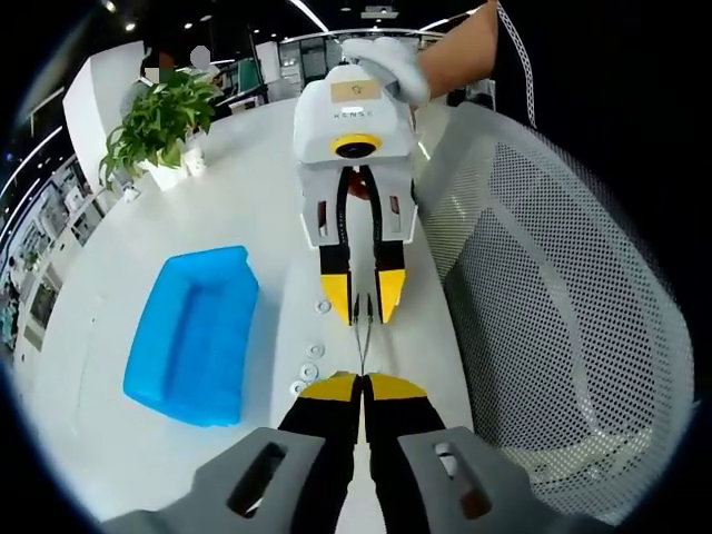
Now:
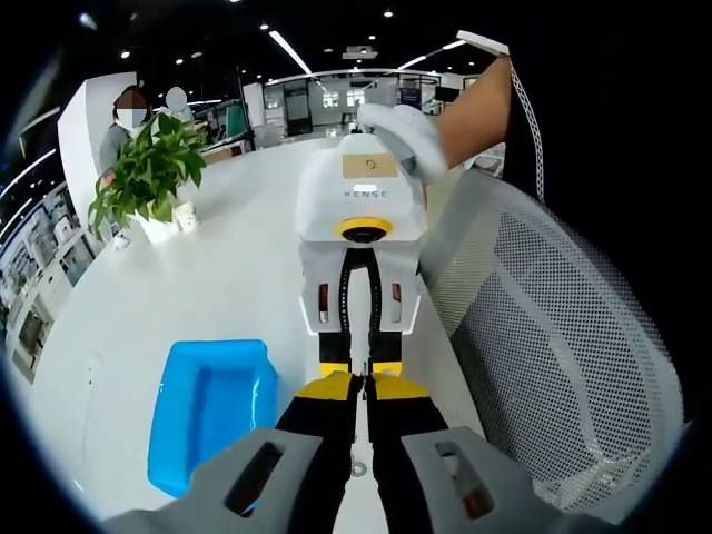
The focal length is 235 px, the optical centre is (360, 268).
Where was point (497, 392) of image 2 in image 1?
[485, 327]
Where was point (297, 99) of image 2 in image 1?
[314, 56]
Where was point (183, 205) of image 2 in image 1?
[191, 150]
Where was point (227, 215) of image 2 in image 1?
[235, 158]
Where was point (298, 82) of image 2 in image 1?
[315, 40]
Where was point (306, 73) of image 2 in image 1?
[323, 32]
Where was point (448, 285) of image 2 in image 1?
[442, 218]
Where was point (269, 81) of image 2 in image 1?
[285, 40]
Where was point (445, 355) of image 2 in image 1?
[430, 279]
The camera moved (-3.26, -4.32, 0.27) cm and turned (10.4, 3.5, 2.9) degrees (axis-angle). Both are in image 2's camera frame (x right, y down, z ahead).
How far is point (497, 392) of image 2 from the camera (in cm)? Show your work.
Match in image 1: (485, 327)
Lens distortion: too large to triangulate
Depth ≈ 19.2 cm
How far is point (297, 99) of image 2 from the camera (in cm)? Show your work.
Match in image 1: (314, 56)
Lens distortion: too large to triangulate
Depth ≈ 417.5 cm
